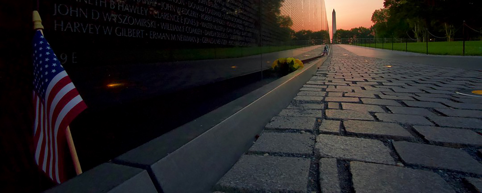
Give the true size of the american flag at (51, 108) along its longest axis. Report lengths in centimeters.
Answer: approximately 22.2 centimeters
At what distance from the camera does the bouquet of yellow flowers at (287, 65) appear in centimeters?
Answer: approximately 221.6 centimeters
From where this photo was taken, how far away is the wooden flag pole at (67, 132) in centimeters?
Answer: approximately 45.8 centimeters
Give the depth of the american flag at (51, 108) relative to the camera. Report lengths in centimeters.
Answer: approximately 45.7 centimeters
